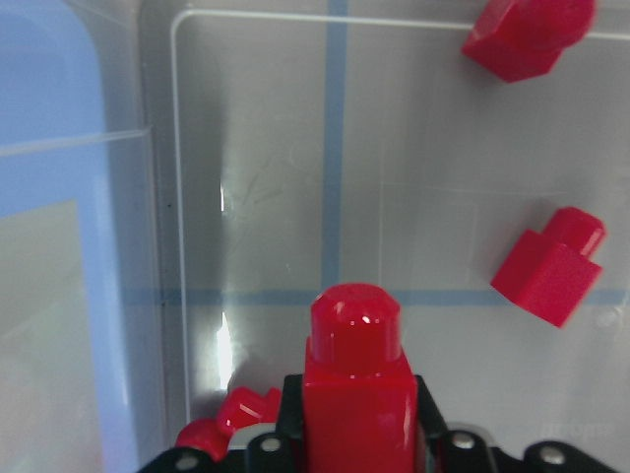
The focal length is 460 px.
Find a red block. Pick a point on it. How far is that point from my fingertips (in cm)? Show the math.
Where the fingertips would meet: at (353, 402), depth ≈ 16.0 cm
Red block: at (547, 275), depth ≈ 22.2 cm
Ahead = object depth − fingertip depth = 22.2 − 16.0 = 6.2 cm
Right of the fingertips ≈ 10.0 cm
Down from the fingertips ≈ -3.9 cm
Straight-line distance = √(ahead² + right² + down²) = √(6.2² + 10.0² + (-3.9)²) = 12.4 cm
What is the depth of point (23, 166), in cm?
16.1
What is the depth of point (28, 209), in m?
0.154
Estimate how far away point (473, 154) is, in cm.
24.1
